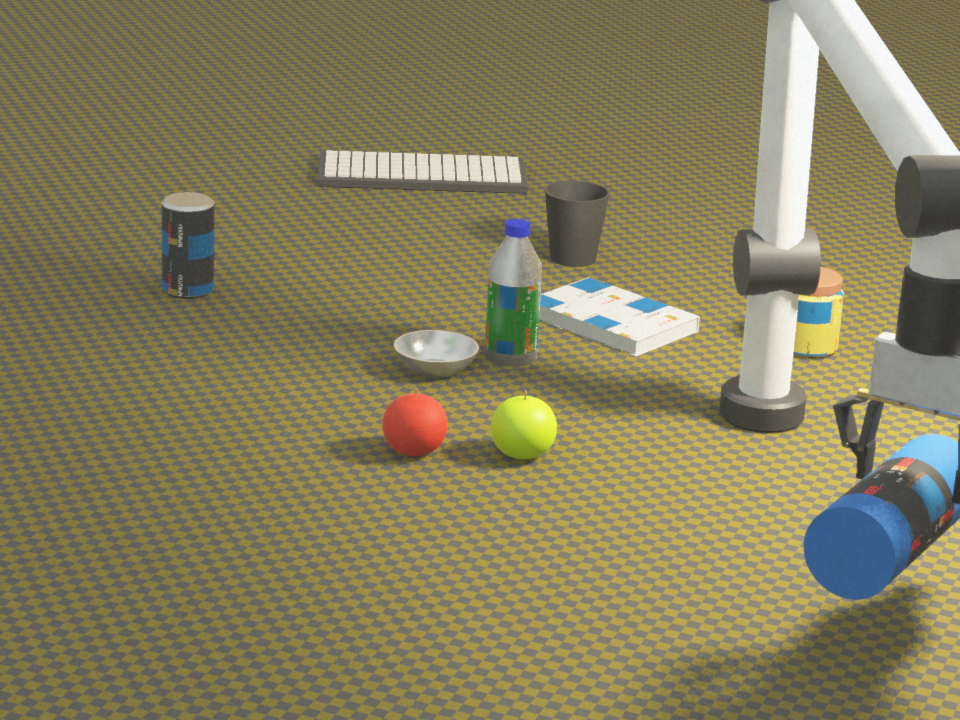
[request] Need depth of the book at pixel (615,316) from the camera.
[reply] 308 centimetres
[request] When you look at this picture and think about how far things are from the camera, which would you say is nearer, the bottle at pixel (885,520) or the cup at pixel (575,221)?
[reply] The bottle
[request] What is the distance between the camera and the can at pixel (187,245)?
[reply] 310 centimetres
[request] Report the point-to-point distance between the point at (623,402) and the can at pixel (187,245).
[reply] 60 centimetres
